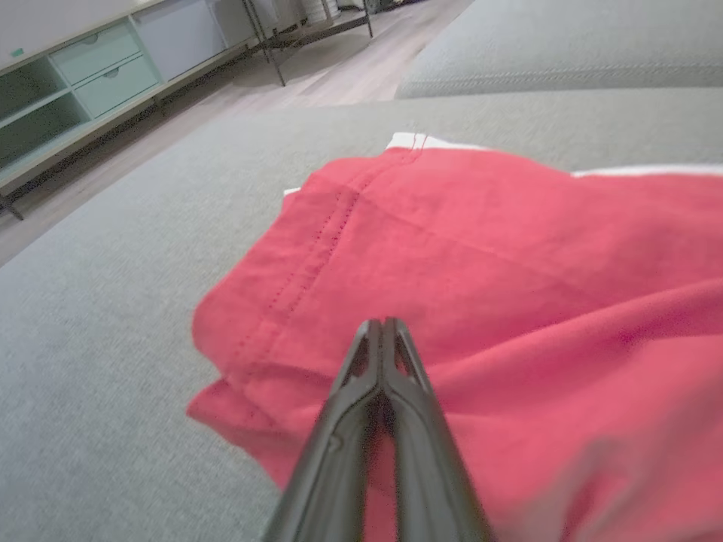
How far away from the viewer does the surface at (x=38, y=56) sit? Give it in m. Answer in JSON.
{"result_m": 1.643}
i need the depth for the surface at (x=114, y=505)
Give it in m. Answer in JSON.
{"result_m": 0.148}
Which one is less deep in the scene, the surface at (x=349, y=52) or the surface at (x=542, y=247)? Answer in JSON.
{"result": "surface at (x=542, y=247)"}
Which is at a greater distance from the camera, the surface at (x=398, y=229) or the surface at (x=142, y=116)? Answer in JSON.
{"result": "surface at (x=142, y=116)"}
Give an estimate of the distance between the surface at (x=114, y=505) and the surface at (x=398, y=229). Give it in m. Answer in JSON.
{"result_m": 0.161}
